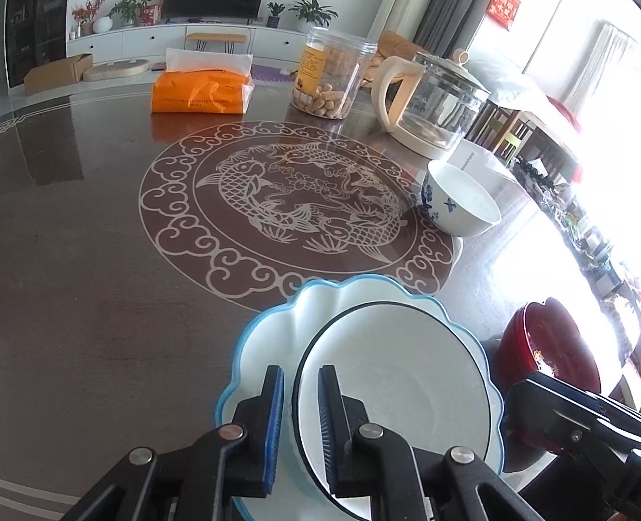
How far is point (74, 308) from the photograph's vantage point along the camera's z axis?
0.523 ft

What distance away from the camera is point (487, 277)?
329 mm

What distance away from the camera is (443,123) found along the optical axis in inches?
18.29

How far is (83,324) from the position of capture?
0.156 metres

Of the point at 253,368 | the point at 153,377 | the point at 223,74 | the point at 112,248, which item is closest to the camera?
the point at 253,368

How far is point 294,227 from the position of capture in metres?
0.273

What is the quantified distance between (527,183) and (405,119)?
0.671 m

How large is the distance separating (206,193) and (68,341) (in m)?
0.183

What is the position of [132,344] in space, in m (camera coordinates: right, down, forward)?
(-0.124, 0.052, 0.162)

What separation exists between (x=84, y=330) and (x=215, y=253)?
0.120 m

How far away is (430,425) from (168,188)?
0.961 ft

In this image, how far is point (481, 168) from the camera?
24.04 inches

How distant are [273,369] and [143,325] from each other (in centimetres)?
11.9

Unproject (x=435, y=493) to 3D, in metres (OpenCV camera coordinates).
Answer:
(0.033, 0.061, 0.058)

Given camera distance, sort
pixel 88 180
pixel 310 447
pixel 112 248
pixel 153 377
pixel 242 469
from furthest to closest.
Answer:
pixel 88 180, pixel 112 248, pixel 153 377, pixel 310 447, pixel 242 469

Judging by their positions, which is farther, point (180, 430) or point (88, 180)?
point (88, 180)

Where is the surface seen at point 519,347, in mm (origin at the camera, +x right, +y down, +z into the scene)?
(174, 68, 207)

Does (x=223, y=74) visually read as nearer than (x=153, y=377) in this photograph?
No

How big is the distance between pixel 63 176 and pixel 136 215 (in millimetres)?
137

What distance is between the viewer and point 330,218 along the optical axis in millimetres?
297

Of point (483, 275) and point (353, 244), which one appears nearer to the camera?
point (353, 244)

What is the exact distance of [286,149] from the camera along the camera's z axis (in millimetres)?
363

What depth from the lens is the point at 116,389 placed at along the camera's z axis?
0.456 feet
